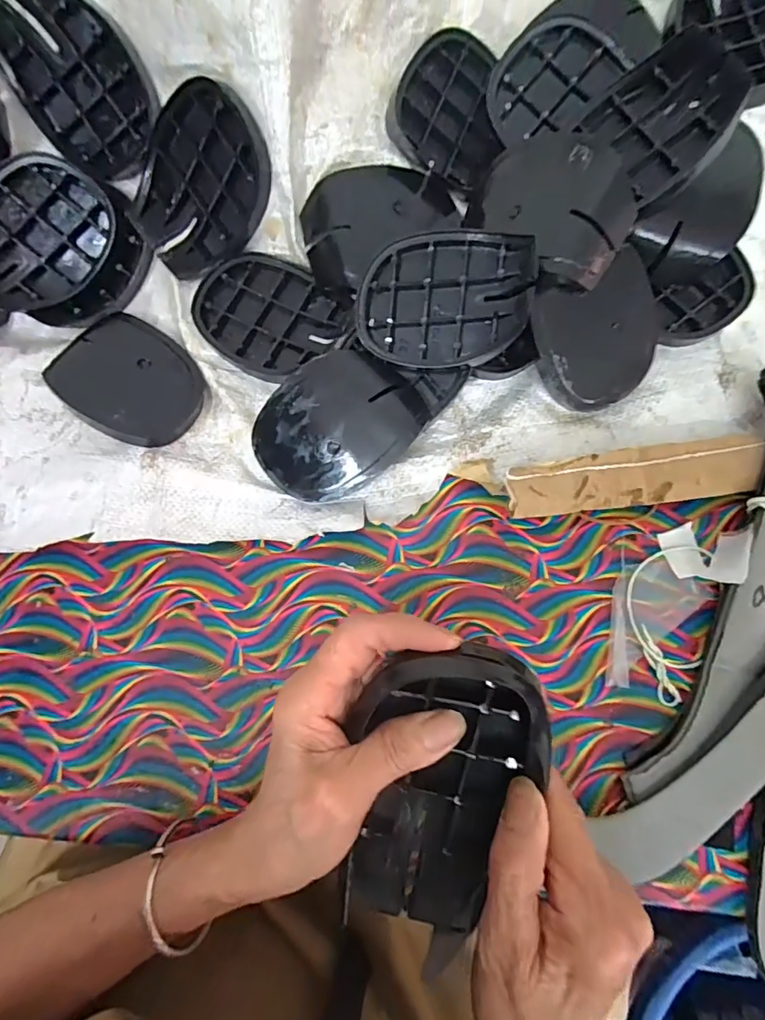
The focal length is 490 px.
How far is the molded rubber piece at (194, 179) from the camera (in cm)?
35.8
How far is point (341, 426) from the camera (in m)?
0.330
